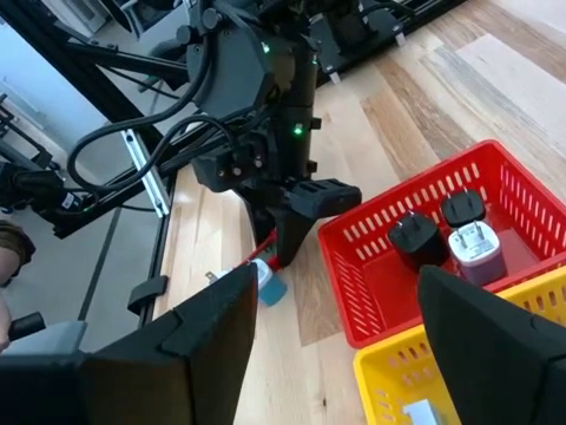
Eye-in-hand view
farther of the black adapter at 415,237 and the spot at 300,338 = the spot at 300,338
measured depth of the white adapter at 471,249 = 25 cm
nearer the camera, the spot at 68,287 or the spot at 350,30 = the spot at 350,30
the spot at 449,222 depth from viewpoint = 28 cm
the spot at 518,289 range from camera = 20 cm
